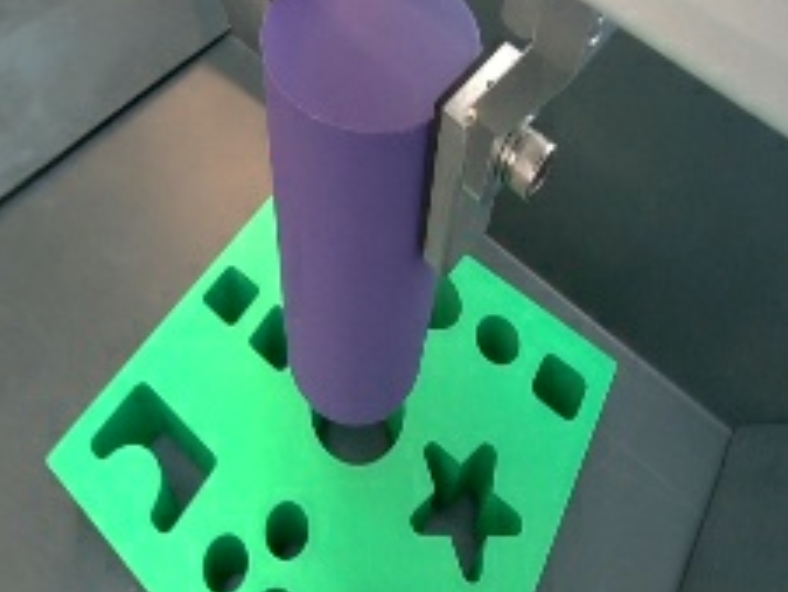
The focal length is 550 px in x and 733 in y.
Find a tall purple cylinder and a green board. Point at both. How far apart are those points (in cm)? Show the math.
Tall purple cylinder: pixel (358, 54), depth ≈ 12.1 cm
Green board: pixel (271, 551), depth ≈ 28.8 cm
Difference across the image ≈ 15.5 cm
Depth difference = 28.8 − 12.1 = 16.7 cm
Distance = √(difference across the image² + depth difference²) = √(15.5² + 16.7²) = 22.8 cm
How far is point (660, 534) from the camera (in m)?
0.323
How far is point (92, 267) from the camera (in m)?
0.408
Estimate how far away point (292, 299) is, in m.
0.157
